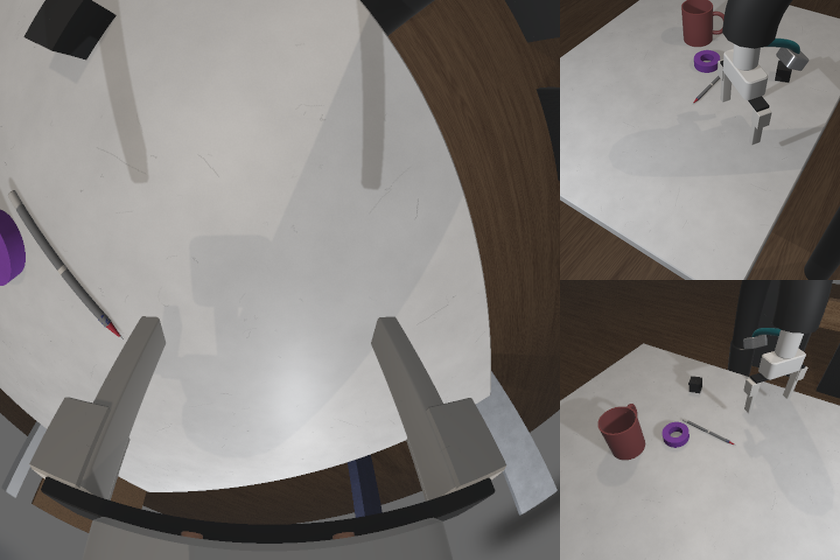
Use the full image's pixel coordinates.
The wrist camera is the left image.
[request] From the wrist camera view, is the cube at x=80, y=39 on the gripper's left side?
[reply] yes
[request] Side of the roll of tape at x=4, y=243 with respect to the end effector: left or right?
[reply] left
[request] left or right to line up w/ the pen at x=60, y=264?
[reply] Left, as far as I can tell.
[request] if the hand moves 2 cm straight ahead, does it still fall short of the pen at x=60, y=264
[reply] yes
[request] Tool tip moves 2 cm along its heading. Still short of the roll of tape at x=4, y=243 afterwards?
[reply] yes
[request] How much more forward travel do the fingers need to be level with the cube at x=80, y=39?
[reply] Approximately 3.1 cm.
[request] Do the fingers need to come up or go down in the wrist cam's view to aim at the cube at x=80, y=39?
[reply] Go up to aim at the cube at x=80, y=39.
